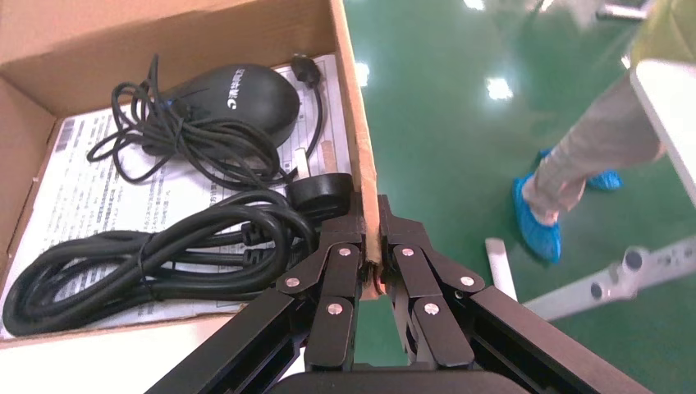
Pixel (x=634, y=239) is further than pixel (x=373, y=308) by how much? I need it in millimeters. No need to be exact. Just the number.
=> 164
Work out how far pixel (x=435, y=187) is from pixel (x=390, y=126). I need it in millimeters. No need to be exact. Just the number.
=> 257
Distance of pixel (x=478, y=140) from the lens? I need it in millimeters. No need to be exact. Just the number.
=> 1197
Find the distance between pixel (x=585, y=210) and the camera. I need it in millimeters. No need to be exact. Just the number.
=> 1107
